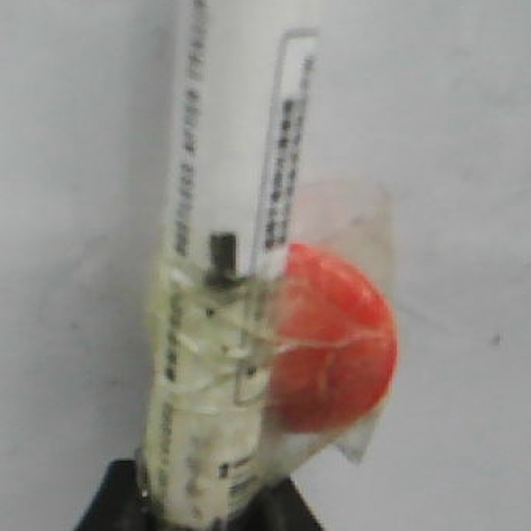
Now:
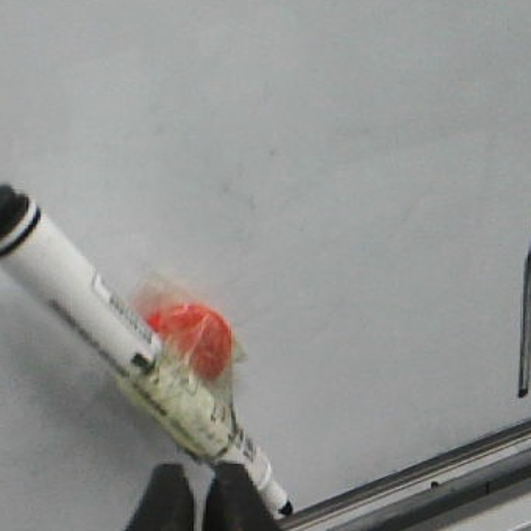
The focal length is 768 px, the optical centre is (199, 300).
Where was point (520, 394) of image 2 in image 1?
out of view
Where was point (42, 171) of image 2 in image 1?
out of view
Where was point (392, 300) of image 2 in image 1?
out of view
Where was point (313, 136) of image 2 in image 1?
out of view
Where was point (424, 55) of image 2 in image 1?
out of view
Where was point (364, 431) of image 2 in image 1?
out of view
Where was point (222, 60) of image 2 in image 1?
out of view
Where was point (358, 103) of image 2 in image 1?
out of view
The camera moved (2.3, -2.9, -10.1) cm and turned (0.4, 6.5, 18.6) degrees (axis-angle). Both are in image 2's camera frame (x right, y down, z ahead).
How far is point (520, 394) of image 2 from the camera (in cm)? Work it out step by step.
In image 1: out of view, so can't triangulate
Depth by eye ≈ 27.7 cm
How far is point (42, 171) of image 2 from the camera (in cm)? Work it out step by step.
In image 1: out of view, so can't triangulate
Depth by eye ≈ 18.4 cm
